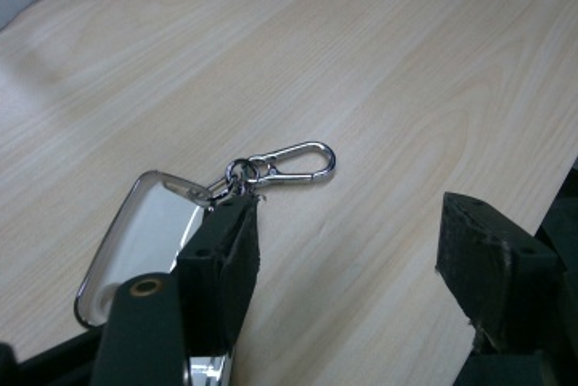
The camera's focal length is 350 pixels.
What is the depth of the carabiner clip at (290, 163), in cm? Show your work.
Real size ≈ 3.7 cm
Edge pixels: (257, 167), (334, 160)
Size in the image = √((334 − 257)² + (167 − 160)²) = 77 px
Distance = focal length × real size / size in the image = 350 × 3.7 / 77 = 16.8 cm
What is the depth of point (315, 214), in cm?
16.2
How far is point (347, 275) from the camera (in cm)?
15.1
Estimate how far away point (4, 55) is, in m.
0.188
